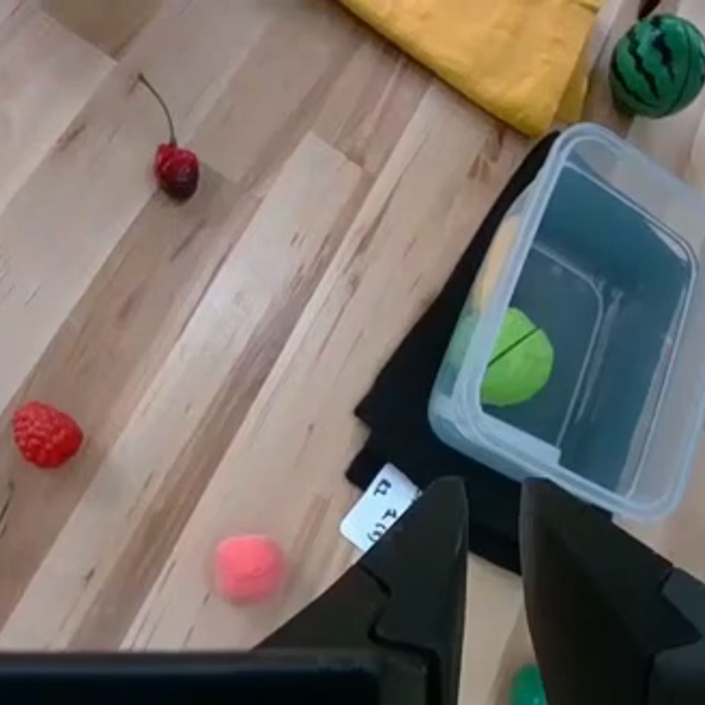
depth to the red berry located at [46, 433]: 27.5 centimetres.
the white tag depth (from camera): 35.7 centimetres.
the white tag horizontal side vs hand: Left.
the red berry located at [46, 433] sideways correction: Left by 16.8 centimetres.
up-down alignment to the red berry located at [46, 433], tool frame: Down by 5.3 centimetres.
